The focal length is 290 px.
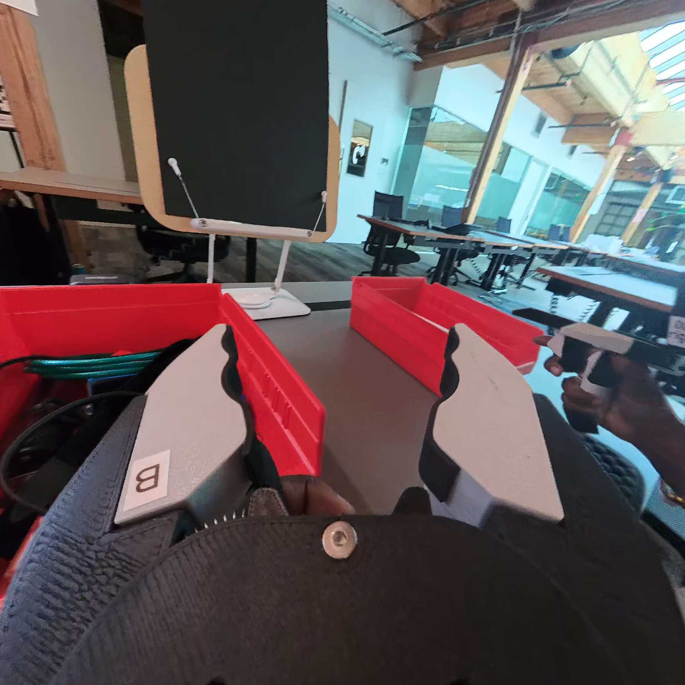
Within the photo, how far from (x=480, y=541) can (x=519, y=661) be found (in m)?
0.014

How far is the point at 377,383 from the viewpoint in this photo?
437 millimetres

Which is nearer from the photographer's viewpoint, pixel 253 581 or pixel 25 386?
pixel 253 581

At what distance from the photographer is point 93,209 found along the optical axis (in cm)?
136.8

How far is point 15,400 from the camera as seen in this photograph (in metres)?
0.251

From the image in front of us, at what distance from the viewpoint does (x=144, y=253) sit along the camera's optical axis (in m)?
2.927

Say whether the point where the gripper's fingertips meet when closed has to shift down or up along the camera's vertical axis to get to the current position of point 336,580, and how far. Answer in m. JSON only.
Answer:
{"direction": "down", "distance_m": 0.047}

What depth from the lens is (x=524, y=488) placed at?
0.061 metres

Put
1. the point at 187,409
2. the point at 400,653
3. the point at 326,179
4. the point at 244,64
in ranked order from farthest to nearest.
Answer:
1. the point at 326,179
2. the point at 244,64
3. the point at 187,409
4. the point at 400,653

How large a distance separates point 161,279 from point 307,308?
6.684 feet

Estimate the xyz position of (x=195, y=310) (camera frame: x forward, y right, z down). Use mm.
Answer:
(388, -198, -43)

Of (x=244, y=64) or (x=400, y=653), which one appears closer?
(x=400, y=653)

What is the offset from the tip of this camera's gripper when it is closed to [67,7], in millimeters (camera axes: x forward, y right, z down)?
(3489, -3474, -4223)

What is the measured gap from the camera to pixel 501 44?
3815 mm

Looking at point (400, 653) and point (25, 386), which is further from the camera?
point (25, 386)

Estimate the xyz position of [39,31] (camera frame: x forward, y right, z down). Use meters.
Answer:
(3.559, -3.749, -3.851)

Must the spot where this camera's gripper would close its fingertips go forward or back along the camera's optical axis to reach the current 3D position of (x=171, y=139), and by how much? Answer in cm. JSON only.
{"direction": "forward", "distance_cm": 27.6}

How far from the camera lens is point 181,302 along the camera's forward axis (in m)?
0.376

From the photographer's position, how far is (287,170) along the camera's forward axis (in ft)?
1.711

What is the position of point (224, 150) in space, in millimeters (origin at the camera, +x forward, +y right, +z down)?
(459, -188, -307)

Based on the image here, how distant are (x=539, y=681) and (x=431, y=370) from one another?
411 mm

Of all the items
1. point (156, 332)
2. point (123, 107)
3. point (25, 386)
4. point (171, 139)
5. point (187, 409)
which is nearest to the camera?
point (187, 409)

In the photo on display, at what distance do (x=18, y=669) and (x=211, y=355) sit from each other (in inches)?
2.89

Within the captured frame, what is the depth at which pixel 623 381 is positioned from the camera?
0.907ft

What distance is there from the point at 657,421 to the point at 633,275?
9.197 feet

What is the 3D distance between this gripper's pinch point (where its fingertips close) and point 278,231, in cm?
44.7

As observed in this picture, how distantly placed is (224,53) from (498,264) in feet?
14.351
